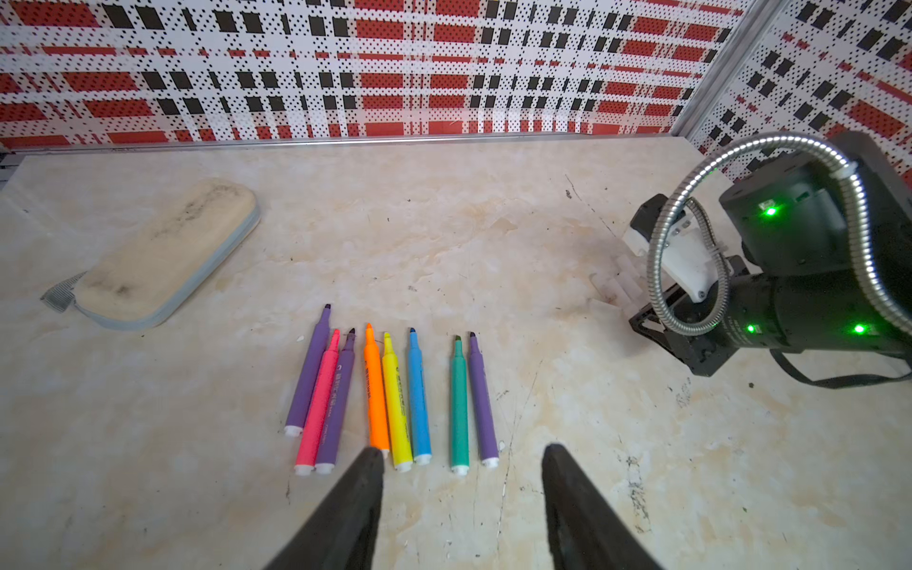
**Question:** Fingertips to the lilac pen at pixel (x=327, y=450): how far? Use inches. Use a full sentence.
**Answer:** The lilac pen at pixel (x=327, y=450) sits 8.5in from the gripper's fingertips.

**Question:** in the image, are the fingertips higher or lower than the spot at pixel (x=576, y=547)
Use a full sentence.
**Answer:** The fingertips are higher in the image.

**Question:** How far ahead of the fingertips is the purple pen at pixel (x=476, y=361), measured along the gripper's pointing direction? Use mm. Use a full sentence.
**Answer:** For the fingertips to be even with the purple pen at pixel (x=476, y=361), the arm must advance 198mm.

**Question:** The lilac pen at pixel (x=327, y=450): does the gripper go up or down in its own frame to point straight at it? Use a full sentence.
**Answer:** To aim directly at the lilac pen at pixel (x=327, y=450), the end effector must shift, in its own frame, down.

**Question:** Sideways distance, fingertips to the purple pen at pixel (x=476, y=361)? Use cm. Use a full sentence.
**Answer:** The lateral move that lines the hand up with the purple pen at pixel (x=476, y=361) is 1.6cm to the right.

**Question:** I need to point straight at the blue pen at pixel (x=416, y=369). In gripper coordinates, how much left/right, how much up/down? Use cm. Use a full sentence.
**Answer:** To center the blue pen at pixel (x=416, y=369) on the tool axis, the gripper moves 4.3cm to the left and 12.5cm down.

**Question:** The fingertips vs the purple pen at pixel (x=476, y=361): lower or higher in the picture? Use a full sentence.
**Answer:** The fingertips are lower in the picture.

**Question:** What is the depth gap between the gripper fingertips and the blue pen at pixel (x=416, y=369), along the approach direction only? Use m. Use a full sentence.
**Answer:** The approach-axis offset between the TCP and the blue pen at pixel (x=416, y=369) is 0.182m.

